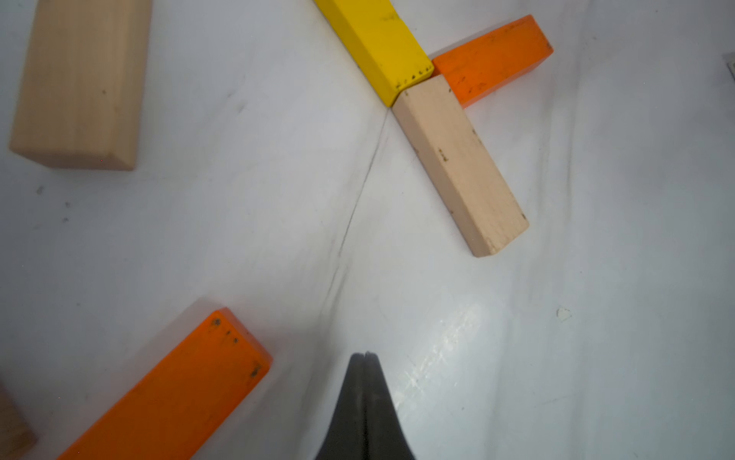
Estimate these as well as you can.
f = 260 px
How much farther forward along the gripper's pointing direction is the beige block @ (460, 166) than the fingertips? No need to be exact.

65 mm

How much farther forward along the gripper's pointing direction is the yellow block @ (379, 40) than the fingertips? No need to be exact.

93 mm

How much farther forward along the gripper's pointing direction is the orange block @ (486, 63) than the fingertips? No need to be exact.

108 mm

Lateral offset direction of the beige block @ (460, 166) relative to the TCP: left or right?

right

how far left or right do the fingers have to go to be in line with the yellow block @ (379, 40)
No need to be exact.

8 mm right

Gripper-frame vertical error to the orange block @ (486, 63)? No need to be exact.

98 mm up

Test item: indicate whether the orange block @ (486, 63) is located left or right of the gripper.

right

